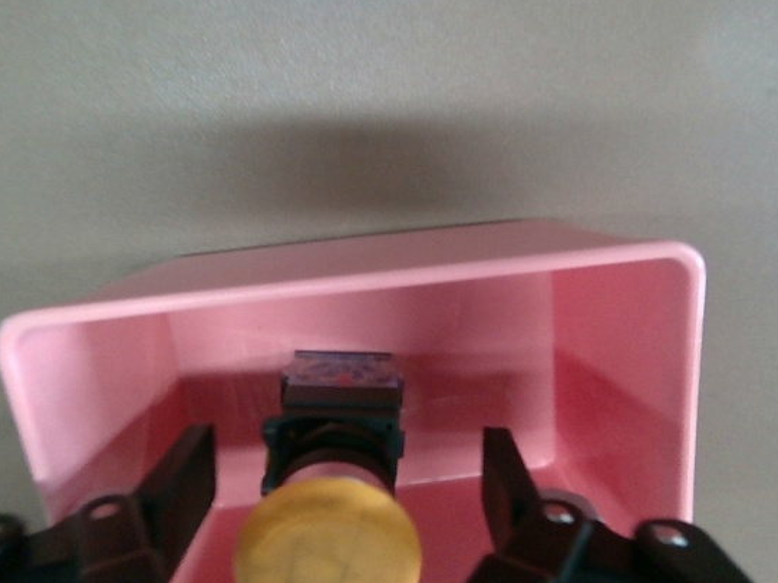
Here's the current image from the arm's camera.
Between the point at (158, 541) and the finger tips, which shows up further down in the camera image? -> the point at (158, 541)
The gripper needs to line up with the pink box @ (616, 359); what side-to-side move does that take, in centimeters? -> right 7.6
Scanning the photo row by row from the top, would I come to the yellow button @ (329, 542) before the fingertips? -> no
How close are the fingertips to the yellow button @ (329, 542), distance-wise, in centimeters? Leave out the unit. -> 5.7
